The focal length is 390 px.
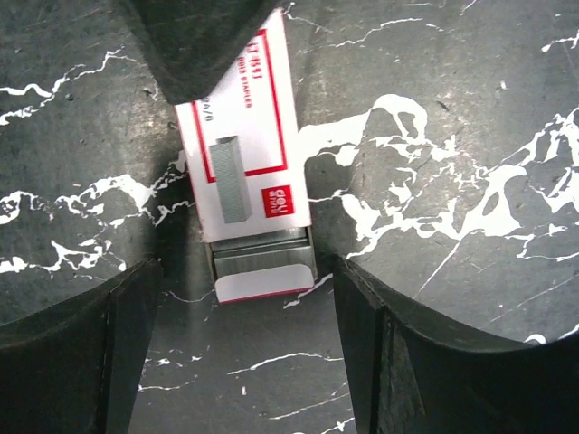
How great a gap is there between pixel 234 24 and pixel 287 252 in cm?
7.5

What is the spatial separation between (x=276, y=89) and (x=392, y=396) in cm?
8.8

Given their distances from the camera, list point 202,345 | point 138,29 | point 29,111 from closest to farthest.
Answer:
point 138,29
point 29,111
point 202,345

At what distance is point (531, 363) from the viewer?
0.046m

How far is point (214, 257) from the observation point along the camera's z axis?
0.138 metres

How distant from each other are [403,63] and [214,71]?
7.1 centimetres

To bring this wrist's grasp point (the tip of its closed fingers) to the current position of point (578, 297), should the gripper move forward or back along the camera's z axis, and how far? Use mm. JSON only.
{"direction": "forward", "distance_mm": 18}

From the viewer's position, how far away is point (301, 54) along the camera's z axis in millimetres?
134

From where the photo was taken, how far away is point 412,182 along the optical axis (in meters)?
0.148

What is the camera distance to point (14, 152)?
0.134 meters

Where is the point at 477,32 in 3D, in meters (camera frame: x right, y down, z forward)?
(0.063, -0.063, 0.136)

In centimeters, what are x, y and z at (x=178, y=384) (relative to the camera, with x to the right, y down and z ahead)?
(-4.8, 7.2, 16.4)

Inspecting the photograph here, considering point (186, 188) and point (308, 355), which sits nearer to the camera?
point (186, 188)

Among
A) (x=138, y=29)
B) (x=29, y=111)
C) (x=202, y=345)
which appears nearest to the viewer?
(x=138, y=29)

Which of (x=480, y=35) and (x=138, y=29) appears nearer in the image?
(x=138, y=29)

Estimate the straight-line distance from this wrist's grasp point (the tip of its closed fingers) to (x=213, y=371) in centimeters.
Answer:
5.1

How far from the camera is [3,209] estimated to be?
0.139 m

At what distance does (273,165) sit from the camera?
0.126 metres

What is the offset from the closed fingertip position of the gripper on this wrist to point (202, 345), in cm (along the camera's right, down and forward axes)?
(-1.9, 3.4, 1.2)

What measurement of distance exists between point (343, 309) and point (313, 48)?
3.48 inches

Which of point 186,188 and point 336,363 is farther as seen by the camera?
point 336,363

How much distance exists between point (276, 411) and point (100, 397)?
0.100 meters

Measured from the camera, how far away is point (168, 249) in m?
0.148

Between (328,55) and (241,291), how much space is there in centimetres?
8.7

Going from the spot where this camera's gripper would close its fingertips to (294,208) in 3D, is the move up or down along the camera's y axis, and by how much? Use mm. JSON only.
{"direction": "up", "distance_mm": 22}

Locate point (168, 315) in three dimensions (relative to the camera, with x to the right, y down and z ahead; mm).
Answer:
(-49, 40, 155)

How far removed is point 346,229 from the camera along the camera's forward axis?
151 millimetres
